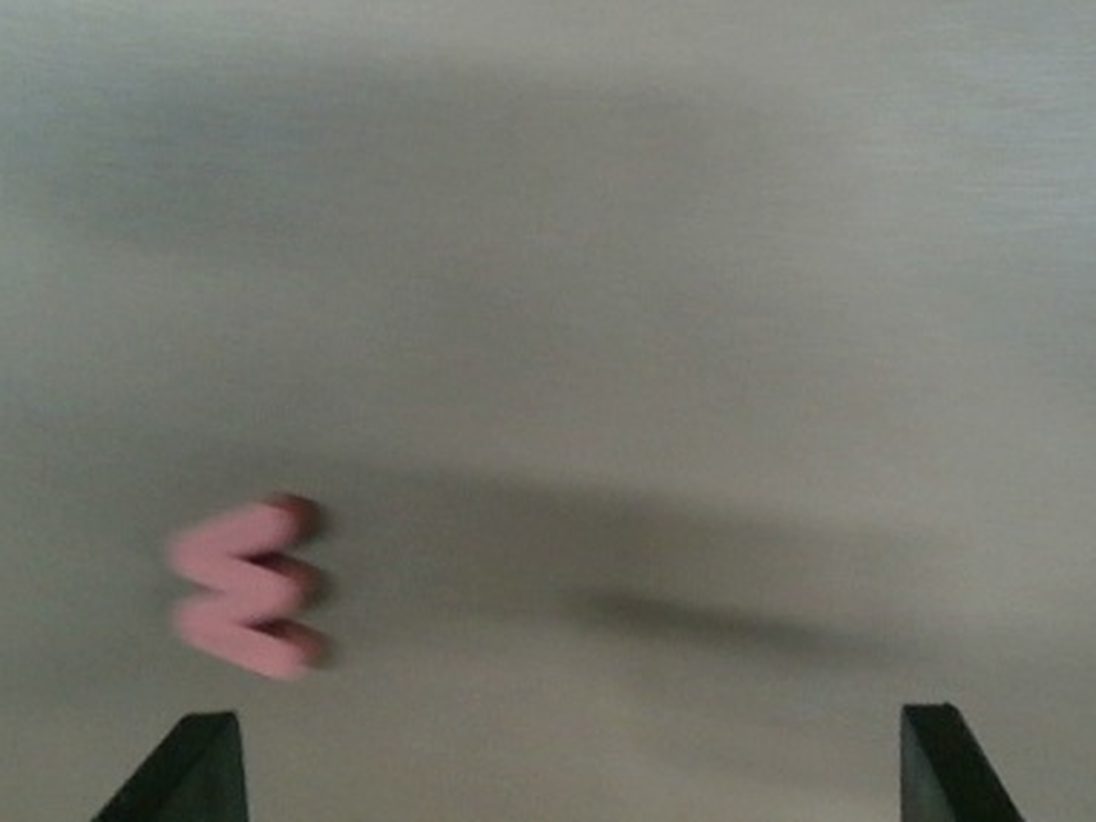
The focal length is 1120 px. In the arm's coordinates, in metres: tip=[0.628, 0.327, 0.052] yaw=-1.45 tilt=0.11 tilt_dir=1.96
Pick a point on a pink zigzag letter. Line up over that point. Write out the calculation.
Pink zigzag letter: pixel (243, 622)
Spot straight below the gripper: (620, 583)
Gap right in the image ~ -0.074 m
Gap up in the image ~ -0.007 m
Image right, in the arm's axes = (cos(yaw), sin(yaw)) = (cos(-1.45), sin(-1.45)) = (0.121, -0.993)
Image up, in the arm's axes = (-sin(yaw), cos(yaw)) = (0.993, 0.121)
Move = gap right * image right + gap up * image up = -0.074 * (0.121, -0.993) + (-0.007) * (0.993, 0.121) = (-0.016, 0.073) m
Target = tip + move = (0.628, 0.327) + (-0.016, 0.073) = (0.612, 0.400) m
Length of the move = sqrt((-0.016)**2 + 0.073**2) = 0.075 m
Lined up before the move (within 0.02 m)? 0.075 >= 0.02, so no
